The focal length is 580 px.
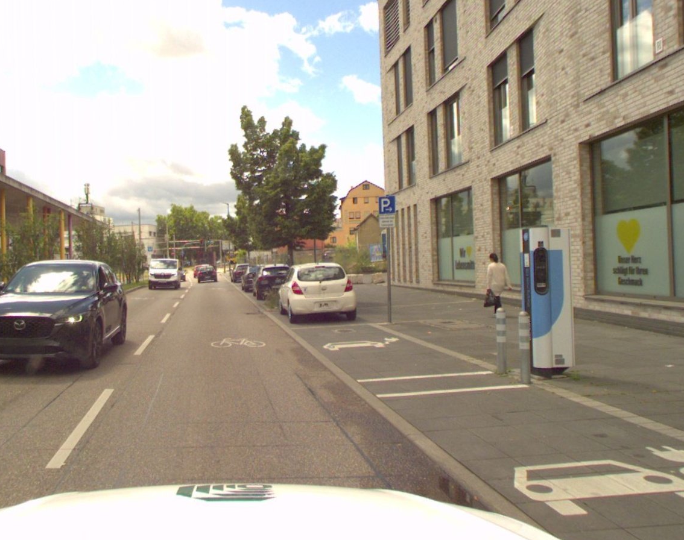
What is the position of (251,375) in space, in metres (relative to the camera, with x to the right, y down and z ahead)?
(-1.33, 1.47, 8.15)

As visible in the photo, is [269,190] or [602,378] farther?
[269,190]

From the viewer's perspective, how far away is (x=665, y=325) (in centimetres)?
1133

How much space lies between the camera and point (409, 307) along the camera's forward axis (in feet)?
59.7

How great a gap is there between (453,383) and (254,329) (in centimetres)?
705

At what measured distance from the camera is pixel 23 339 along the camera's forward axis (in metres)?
7.66

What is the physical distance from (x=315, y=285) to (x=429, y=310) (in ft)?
13.1

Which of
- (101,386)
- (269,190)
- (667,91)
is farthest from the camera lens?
(269,190)

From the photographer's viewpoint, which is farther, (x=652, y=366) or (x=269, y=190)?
(x=269, y=190)

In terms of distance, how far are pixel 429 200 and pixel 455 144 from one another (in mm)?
2602

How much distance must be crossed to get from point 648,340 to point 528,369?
12.5 feet

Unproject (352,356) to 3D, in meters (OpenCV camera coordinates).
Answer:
(0.07, 1.38, 9.74)

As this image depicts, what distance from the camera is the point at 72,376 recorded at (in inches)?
302

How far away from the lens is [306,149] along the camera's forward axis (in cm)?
2075

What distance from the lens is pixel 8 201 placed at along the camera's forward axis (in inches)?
1112

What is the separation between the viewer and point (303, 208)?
1894 cm

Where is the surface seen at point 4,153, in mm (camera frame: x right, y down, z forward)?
(-41018, -14087, 63994)

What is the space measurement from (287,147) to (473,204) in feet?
20.6

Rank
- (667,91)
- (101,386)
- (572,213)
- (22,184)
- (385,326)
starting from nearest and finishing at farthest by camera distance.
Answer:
(101,386), (667,91), (385,326), (572,213), (22,184)

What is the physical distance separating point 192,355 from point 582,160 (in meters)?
9.31

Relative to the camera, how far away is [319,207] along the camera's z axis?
19450mm

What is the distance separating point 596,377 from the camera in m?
7.70

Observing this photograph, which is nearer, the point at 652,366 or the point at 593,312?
the point at 652,366
